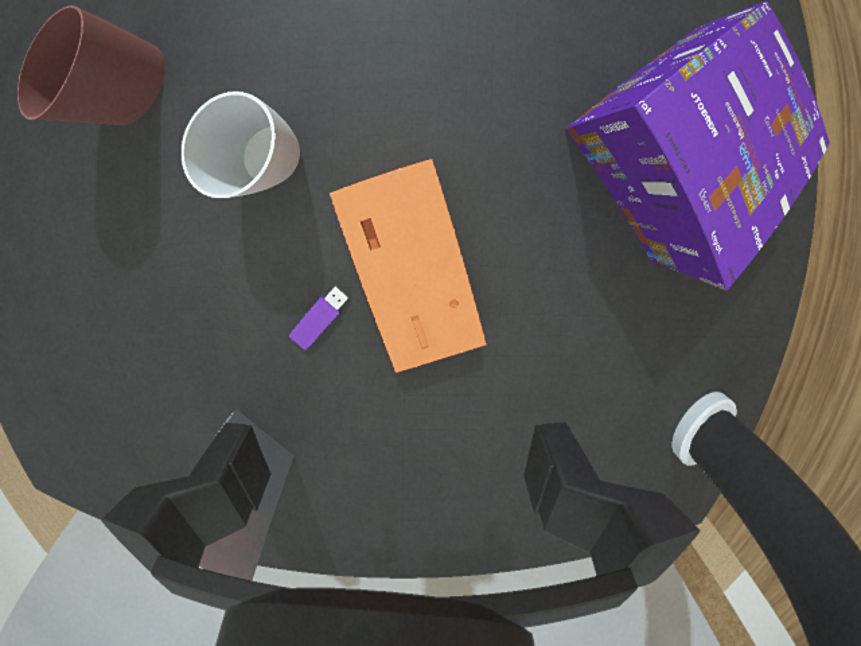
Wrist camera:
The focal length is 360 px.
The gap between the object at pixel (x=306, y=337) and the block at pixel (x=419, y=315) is 1.6 cm.
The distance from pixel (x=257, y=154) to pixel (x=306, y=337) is 13.3 cm.
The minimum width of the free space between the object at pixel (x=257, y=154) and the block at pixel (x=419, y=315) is 3.0 cm.
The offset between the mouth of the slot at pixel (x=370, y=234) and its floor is 1.1 cm.
